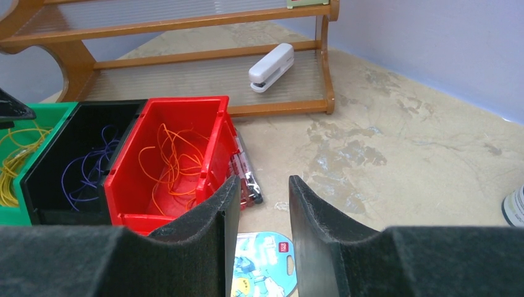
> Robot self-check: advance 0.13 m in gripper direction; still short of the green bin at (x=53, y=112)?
yes
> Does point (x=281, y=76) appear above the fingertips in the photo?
yes
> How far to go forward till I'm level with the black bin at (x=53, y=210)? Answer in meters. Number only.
0.078
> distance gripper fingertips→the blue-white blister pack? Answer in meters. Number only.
0.203
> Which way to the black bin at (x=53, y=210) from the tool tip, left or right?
left
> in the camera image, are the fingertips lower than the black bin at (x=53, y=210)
no
